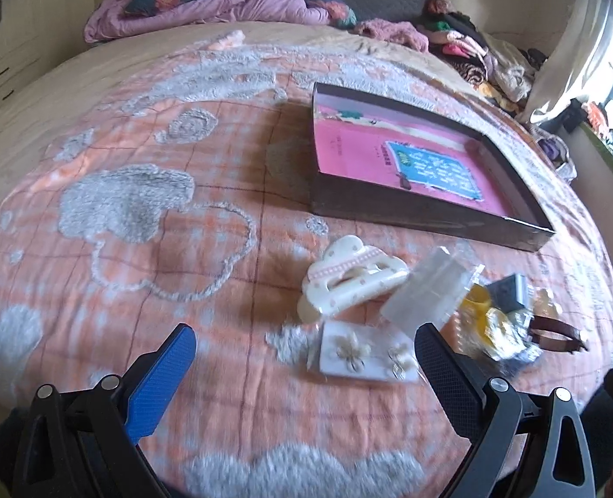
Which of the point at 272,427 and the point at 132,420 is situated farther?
the point at 272,427

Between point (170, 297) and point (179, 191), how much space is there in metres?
0.093

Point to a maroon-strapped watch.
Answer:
(555, 336)

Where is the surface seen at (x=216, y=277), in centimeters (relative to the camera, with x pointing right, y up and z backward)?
(-6.0, -1.9, -17.2)

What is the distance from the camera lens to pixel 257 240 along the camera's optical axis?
0.191 metres

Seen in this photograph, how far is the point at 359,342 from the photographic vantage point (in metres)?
0.159

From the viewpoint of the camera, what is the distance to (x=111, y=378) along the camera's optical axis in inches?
2.38

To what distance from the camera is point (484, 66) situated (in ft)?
3.606

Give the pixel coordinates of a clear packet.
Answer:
[430, 290]

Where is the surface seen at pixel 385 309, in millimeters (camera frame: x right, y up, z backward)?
(51, -39, -167)

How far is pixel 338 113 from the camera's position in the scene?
1.125 ft

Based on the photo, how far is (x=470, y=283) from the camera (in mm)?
165

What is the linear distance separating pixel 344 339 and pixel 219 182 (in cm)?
16.2

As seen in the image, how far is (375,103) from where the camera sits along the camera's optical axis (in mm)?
343

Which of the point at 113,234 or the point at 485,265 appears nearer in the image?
the point at 113,234

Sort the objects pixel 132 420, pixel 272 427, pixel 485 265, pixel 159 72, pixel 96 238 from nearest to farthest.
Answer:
pixel 132 420 < pixel 272 427 < pixel 96 238 < pixel 485 265 < pixel 159 72

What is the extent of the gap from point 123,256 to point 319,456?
0.628 ft

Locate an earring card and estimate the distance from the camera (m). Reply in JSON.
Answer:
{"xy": [363, 355], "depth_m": 0.151}

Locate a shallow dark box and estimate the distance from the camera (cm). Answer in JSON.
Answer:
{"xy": [426, 227], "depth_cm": 22.3}

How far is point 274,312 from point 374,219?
4.41 inches

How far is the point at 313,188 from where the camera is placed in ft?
0.648
